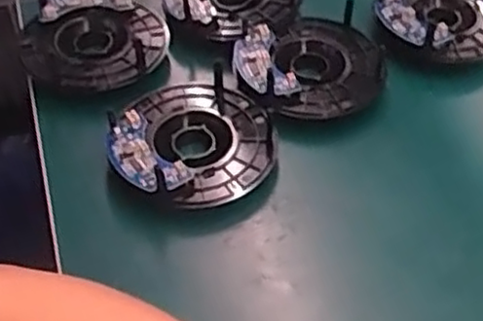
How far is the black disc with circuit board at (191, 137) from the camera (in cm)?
42.8
